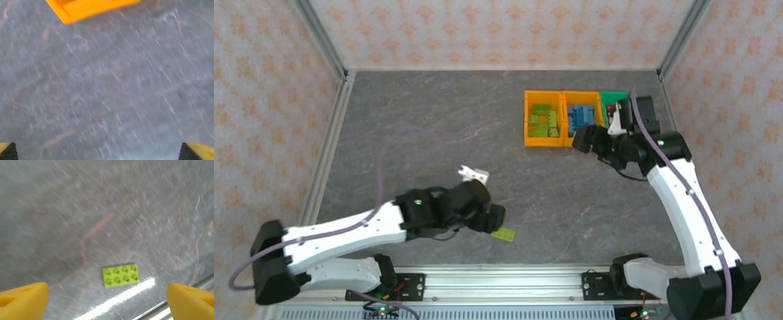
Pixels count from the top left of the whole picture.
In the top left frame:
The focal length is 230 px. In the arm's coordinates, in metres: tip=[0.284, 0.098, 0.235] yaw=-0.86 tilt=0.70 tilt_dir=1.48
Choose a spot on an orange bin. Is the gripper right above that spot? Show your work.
Orange bin: at (83, 2)
Where the gripper would land: (185, 99)
Error right in the picture ≈ -0.121 m
Error up in the picture ≈ 0.128 m
Picture right, in the arm's axes = (cos(yaw), sin(yaw)) = (cos(-0.86), sin(-0.86)) = (0.652, -0.758)
Picture up, in the arm's axes = (-sin(yaw), cos(yaw)) = (0.758, 0.652)
Move = error right * picture right + error up * picture up = -0.121 * (0.652, -0.758) + 0.128 * (0.758, 0.652) = (0.018, 0.175) m
Goal = tip + move = (0.284, 0.098) + (0.018, 0.175) = (0.302, 0.273) m
Distance to move = sqrt(0.018^2 + 0.175^2) = 0.176 m
Lined up (within 0.02 m)? 0.176 >= 0.02, so no
